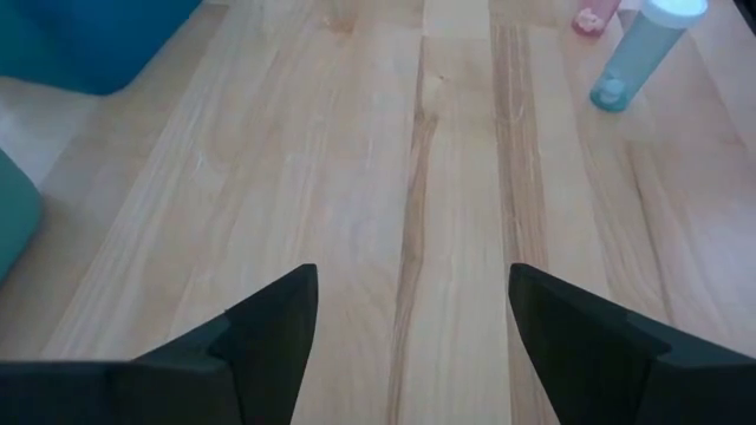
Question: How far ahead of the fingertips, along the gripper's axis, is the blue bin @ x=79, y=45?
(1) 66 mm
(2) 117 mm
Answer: (2) 117 mm

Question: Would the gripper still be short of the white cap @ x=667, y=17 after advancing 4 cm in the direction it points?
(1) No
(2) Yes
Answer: (2) Yes

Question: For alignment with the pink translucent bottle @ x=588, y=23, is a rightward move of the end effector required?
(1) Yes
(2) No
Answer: (1) Yes

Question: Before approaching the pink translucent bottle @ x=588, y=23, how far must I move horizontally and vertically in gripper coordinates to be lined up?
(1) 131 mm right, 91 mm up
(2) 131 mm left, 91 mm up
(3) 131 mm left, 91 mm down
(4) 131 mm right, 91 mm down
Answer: (1) 131 mm right, 91 mm up

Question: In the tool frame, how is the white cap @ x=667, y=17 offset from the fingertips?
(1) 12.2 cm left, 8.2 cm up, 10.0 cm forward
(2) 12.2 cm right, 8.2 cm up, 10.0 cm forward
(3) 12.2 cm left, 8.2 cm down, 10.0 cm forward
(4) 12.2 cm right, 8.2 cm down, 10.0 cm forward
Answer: (2) 12.2 cm right, 8.2 cm up, 10.0 cm forward

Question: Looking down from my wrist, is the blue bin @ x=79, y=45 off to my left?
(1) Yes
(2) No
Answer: (1) Yes

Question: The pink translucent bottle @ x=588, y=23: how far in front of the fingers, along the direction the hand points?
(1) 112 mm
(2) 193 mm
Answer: (2) 193 mm

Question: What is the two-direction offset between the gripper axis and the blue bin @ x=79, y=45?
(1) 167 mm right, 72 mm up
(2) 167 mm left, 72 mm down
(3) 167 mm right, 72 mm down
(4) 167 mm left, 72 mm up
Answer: (4) 167 mm left, 72 mm up

